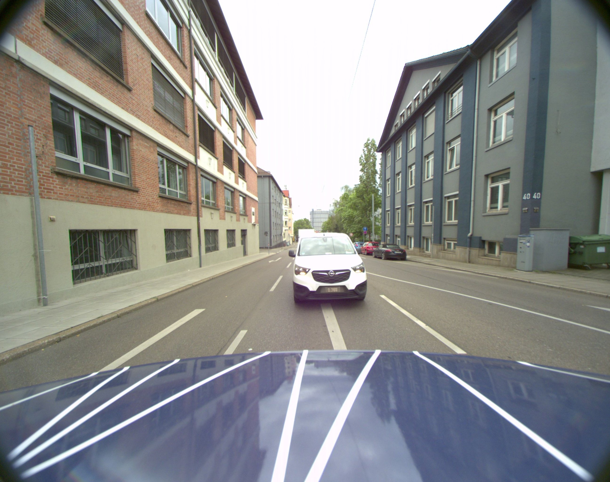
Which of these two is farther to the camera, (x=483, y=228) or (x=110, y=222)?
(x=483, y=228)

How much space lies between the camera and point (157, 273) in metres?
9.25

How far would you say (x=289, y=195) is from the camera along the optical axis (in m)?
76.3

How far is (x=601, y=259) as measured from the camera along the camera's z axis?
8.79 m

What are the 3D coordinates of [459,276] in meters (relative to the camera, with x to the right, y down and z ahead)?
(7.27, 1.56, 10.16)

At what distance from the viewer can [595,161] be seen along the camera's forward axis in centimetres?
963

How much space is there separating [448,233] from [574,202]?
639 centimetres

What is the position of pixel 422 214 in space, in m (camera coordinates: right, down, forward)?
(10.49, -2.56, 19.40)

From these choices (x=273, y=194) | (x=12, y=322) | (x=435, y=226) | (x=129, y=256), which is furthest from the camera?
(x=273, y=194)

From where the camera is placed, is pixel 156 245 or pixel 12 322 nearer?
pixel 12 322

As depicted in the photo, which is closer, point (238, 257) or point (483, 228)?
point (483, 228)

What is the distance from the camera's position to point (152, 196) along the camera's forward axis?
9139 mm

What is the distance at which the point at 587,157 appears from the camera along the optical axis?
9714 mm

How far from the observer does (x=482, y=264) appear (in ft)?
41.3

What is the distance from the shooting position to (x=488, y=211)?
41.4 feet

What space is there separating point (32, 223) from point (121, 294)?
9.46ft

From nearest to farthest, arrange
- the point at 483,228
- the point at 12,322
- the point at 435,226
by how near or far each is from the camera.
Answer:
the point at 12,322, the point at 483,228, the point at 435,226

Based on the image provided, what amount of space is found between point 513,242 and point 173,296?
15245mm

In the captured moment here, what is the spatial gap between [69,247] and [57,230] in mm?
597

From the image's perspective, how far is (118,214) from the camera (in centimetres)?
740

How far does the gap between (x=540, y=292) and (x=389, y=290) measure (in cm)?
509

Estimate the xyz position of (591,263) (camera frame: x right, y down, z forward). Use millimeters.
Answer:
(11743, 820, 8831)

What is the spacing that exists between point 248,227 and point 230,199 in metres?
5.32
